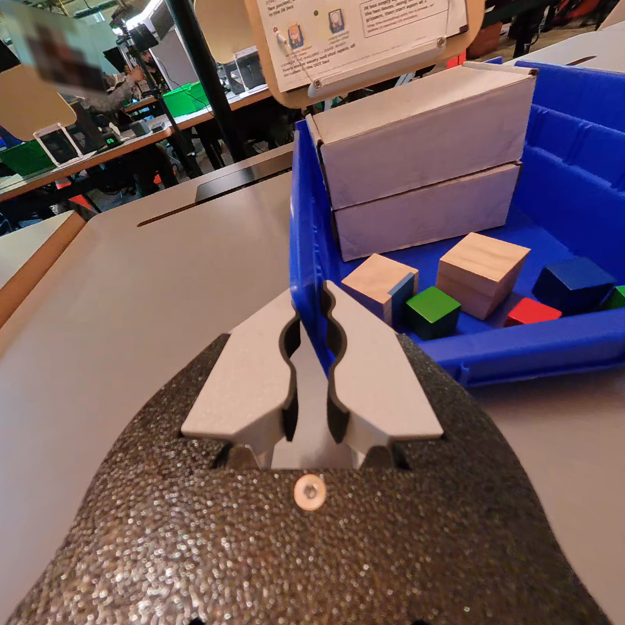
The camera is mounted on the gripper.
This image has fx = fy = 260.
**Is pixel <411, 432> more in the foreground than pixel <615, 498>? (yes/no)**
yes

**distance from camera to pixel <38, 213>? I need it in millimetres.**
about 1730 millimeters

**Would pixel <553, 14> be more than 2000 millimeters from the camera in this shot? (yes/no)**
yes

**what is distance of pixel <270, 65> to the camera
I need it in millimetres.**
about 415 millimeters

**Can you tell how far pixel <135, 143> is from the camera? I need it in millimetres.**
about 1356 millimeters

